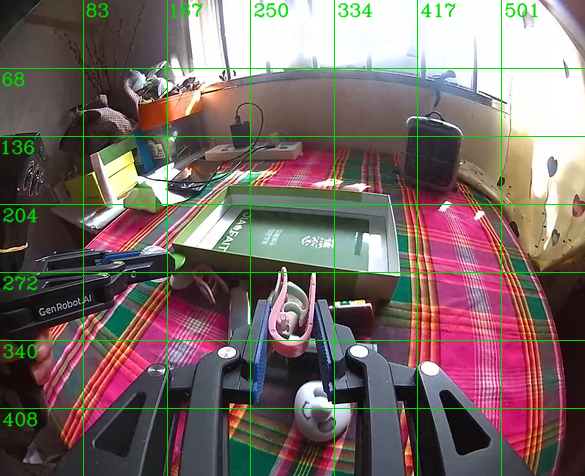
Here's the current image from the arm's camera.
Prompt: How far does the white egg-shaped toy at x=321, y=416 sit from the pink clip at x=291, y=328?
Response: 2.7 inches

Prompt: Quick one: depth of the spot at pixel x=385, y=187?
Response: 15.6 inches

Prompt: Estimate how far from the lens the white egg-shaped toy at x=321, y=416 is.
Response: 4.5 inches

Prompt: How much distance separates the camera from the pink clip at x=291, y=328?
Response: 4.3 inches

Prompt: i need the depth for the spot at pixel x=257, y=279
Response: 9.2 inches

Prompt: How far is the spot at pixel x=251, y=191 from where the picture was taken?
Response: 13.6 inches

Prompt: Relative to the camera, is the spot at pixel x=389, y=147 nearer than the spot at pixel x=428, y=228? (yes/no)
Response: no

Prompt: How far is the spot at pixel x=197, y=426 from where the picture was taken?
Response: 1.6 inches

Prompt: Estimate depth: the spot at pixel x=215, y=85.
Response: 24.1 inches

